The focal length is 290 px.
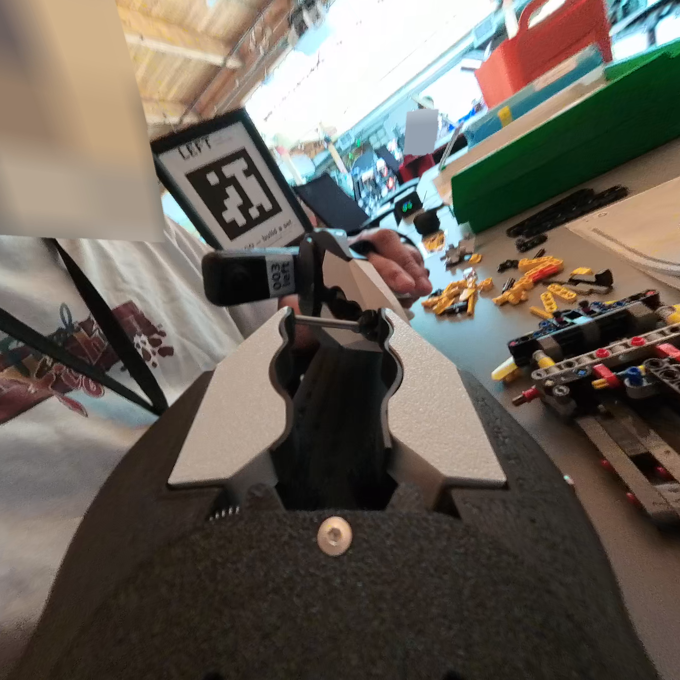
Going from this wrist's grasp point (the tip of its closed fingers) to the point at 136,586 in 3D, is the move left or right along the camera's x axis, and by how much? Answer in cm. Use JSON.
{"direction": "left", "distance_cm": 3.0}

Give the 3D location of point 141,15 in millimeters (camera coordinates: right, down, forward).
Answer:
(-2130, -3479, 3062)

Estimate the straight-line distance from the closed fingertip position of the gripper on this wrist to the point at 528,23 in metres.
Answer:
1.437

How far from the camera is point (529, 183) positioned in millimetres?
421

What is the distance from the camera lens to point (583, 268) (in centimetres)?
25.3

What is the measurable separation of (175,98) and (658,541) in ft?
20.979

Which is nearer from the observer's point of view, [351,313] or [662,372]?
[662,372]

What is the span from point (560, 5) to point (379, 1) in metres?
4.961

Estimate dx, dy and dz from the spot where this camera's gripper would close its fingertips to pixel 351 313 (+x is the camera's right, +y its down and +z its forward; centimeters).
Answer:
(1.0, -0.5, 6.0)

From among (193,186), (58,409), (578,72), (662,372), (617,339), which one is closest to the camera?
(662,372)

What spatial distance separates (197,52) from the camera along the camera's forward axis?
3582 mm

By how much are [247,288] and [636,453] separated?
0.861 feet

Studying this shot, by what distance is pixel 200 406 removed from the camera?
0.080m

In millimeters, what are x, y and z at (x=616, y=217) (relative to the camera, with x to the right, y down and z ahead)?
(289, -128, 298)

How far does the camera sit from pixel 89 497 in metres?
0.218

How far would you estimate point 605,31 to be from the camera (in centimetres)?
91.4

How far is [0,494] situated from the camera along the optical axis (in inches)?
7.35

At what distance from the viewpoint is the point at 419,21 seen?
424.4 centimetres

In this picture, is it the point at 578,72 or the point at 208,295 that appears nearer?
the point at 208,295

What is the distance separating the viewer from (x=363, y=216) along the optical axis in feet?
5.384

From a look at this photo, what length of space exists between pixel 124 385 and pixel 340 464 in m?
0.220

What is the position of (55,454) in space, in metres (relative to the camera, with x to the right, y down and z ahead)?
(-0.210, 0.084, 0.211)

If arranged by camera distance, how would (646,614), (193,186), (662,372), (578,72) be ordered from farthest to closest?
(578,72), (193,186), (662,372), (646,614)

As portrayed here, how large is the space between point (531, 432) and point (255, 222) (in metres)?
0.659

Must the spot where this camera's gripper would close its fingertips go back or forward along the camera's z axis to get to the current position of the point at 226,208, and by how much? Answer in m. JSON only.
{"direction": "forward", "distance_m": 0.470}

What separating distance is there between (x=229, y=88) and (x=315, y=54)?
59.64 inches

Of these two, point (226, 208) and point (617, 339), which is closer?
point (617, 339)
